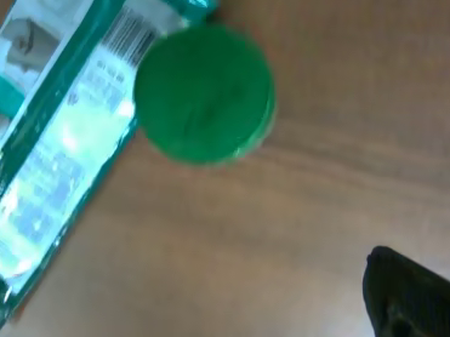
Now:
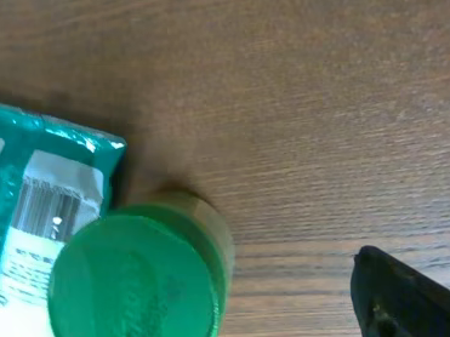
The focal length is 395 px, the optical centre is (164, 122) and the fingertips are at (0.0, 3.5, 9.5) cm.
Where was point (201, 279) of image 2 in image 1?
[261, 90]
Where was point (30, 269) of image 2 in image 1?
[104, 81]
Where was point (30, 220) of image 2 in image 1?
[116, 42]
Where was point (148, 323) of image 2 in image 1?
[210, 109]
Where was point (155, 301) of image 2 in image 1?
[220, 95]
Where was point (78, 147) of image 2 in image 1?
out of view
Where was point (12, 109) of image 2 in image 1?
out of view
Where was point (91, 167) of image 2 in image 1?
[181, 16]
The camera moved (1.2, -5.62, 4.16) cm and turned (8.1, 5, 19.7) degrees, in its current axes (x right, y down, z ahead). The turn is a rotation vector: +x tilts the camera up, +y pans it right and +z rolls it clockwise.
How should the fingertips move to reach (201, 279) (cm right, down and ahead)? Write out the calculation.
Match in image 1: (261, 90)
Lens distortion: small
With the camera's turn undone = (261, 90) rotated by (-8.1, -5, -19.7) degrees = (219, 121)
Disparity in y = 121 - 279 = -158 px
Pixels from centre = 121 - 122 = -1 px
Depth = (focal length · move down - pixels from centre · move ahead) / disparity = (395 · (-5.62) - (-1) · 4.16) / (-158) = (-2219.9 - (-4.16)) / (-158) = -2215.74 / (-158) = 14.0 cm
Right of the camera = (x - centre x) · depth / focal length = (201 - 164) · 14.0 / 395 = 1.3 cm
Down from the camera = (y - centre y) · depth / focal length = (279 - 122) · 14.0 / 395 = 5.6 cm
Offset = (right, down, depth) - fingertips = (1.3, 5.6, 14.0) - (0.0, 3.5, 9.5) = (1.3, 2.1, 4.5) cm
Would the fingertips close on that exact spot? no
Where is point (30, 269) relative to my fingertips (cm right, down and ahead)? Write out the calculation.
Match in image 1: (104, 81)
Lens distortion: small
With the camera's turn undone = (104, 81) rotated by (-8.1, -5, -19.7) degrees = (68, 165)
Disparity in y = 165 - 269 = -104 px
Pixels from centre = 165 - 122 = 43 px
Depth = (focal length · move down - pixels from centre · move ahead) / disparity = (395 · (-5.62) - 43 · 4.16) / (-104) = (-2219.9 - 178.88) / (-104) = -2398.78 / (-104) = 23.1 cm
Right of the camera = (x - centre x) · depth / focal length = (30 - 164) · 23.1 / 395 = -7.8 cm
Down from the camera = (y - centre y) · depth / focal length = (269 - 122) · 23.1 / 395 = 8.6 cm
Offset = (right, down, depth) - fingertips = (-7.8, 8.6, 23.1) - (0.0, 3.5, 9.5) = (-7.8, 5.1, 13.6) cm
Would the fingertips close on that exact spot? no
